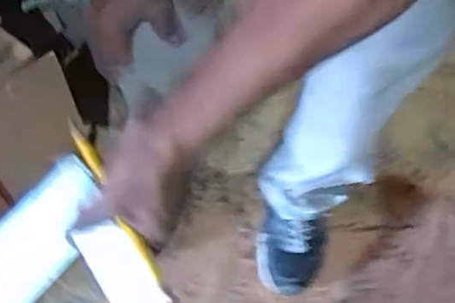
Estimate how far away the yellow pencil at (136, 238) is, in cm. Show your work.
Edges: (67, 118), (159, 281)
Real size across the line of sight ≈ 14.6 cm
Size in the image = √((159 − 67)² + (281 − 118)²) = 187 px
Focal length ≈ 570 px
Distance = focal length × real size / size in the image = 570 × 14.6 / 187 = 44.5 cm
